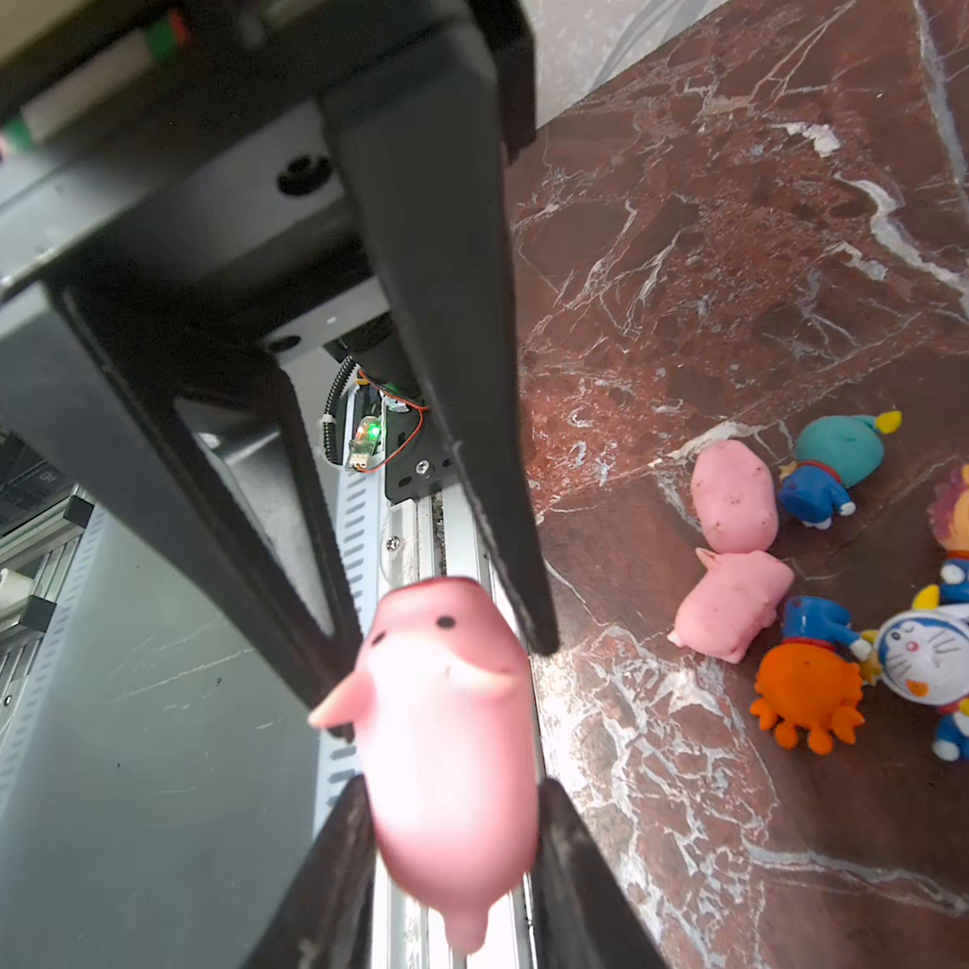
(1) how wide is the round pink plastic pig at x=431, y=698, more than 0.04 m? Yes or no?
Solution: No.
(2) In this image, which is closer: the orange figurine at x=808, y=681 or the teal figurine at x=841, y=452?
Solution: Looks like the orange figurine.
